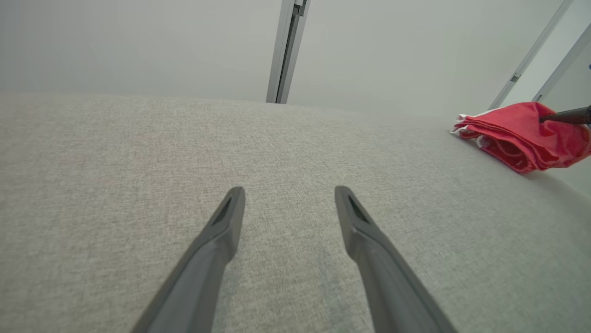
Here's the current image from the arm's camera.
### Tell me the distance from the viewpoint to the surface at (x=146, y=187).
13.5 cm

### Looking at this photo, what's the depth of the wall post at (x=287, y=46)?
57.5 cm

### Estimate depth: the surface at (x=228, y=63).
52.9 cm

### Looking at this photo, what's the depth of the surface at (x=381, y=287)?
6.1 cm

